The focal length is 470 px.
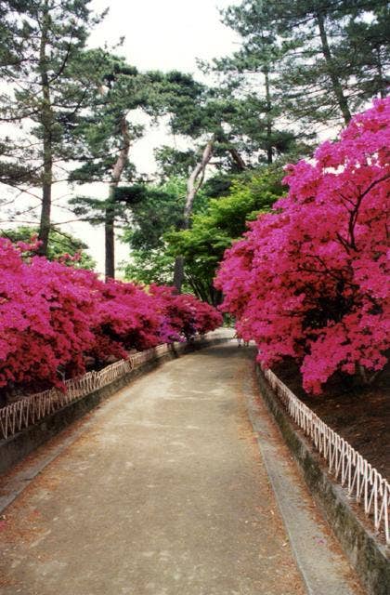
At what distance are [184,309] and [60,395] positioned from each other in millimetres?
15878

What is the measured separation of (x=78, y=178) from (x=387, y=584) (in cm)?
2144

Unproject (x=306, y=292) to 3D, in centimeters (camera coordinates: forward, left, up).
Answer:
(907, -218, 10)

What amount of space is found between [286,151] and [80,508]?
28985 millimetres

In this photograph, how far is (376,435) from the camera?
6902mm

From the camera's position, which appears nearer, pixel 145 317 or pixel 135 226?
pixel 145 317

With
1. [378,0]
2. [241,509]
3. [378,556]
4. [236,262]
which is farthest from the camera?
[378,0]

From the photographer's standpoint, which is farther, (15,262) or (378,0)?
(378,0)

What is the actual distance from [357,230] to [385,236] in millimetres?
490

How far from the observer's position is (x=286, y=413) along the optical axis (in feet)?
32.3

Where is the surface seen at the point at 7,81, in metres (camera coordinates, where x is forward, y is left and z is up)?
(18.22, 7.32, 8.44)

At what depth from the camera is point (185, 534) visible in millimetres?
5578

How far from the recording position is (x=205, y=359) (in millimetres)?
24266

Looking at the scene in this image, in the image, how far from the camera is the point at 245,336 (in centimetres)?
1128

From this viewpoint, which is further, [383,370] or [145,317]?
[145,317]

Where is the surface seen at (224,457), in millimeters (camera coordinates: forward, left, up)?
(8484, -533, -2917)

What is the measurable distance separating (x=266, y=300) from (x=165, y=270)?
35012 mm

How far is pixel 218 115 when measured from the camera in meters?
30.8

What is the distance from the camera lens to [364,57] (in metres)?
16.6

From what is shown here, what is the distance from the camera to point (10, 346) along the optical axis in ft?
23.4

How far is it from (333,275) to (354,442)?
284cm

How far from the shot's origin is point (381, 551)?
4.13 m

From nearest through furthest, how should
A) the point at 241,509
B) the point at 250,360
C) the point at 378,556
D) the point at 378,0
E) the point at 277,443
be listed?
1. the point at 378,556
2. the point at 241,509
3. the point at 277,443
4. the point at 378,0
5. the point at 250,360
